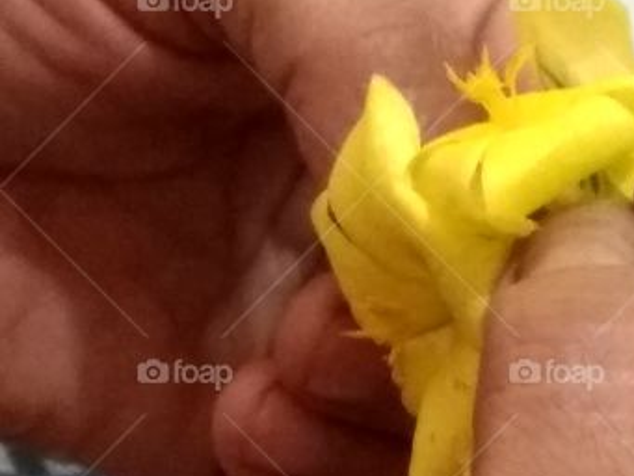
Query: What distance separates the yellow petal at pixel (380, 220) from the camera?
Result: about 30.4 centimeters
